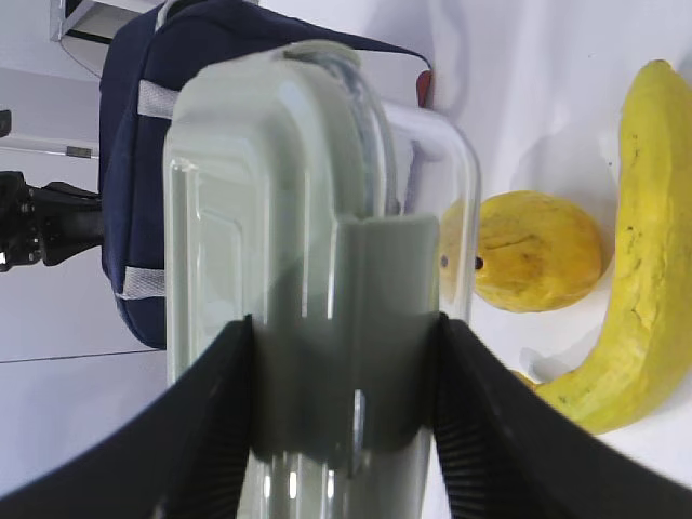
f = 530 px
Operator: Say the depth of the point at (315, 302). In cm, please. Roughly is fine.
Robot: 10 cm
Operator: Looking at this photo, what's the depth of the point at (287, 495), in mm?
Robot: 110 mm
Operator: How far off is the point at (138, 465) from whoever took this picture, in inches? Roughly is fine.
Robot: 3 in
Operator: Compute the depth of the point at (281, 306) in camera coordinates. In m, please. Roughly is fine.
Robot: 0.10 m
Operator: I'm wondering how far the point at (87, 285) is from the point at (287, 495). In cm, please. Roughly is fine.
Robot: 116 cm
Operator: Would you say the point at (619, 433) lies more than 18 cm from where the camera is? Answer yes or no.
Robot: yes
